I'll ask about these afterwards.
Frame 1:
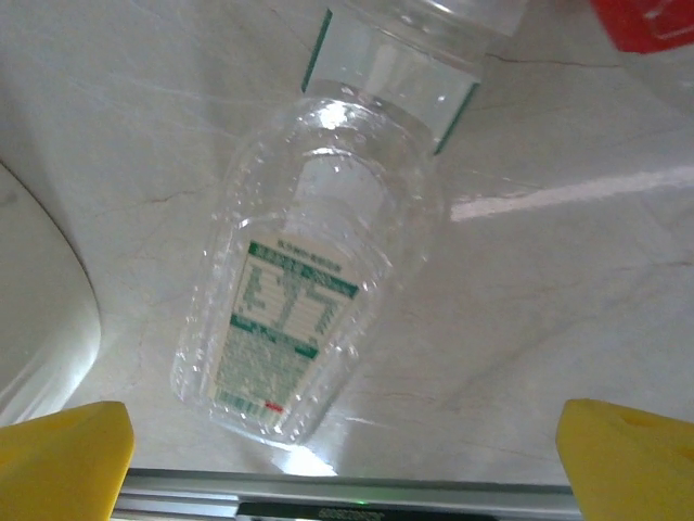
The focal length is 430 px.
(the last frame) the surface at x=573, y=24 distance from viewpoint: 11.4 centimetres
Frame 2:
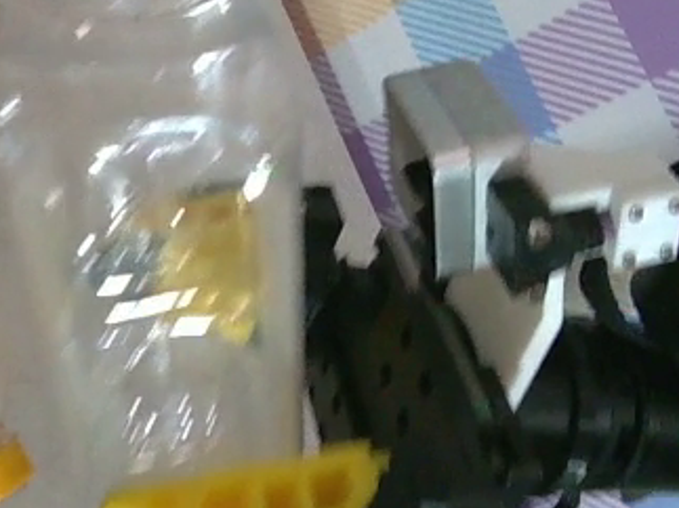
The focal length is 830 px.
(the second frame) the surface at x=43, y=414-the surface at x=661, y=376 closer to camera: the surface at x=661, y=376
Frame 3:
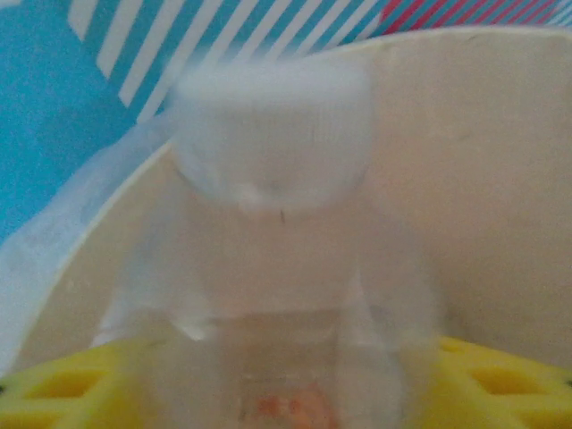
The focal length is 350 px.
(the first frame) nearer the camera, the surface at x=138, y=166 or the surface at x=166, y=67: the surface at x=166, y=67
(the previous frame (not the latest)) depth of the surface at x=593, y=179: 18.7 centimetres
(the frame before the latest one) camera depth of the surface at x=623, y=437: 25.2 centimetres
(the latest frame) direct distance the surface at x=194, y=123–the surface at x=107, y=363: 7.0 centimetres
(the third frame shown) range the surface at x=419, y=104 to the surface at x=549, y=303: 15.8 centimetres
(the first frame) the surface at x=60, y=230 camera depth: 19.4 centimetres
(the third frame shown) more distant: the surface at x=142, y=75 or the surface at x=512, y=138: the surface at x=512, y=138
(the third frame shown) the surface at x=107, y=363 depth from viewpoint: 7.1 centimetres
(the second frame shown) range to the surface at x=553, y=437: 23.9 centimetres
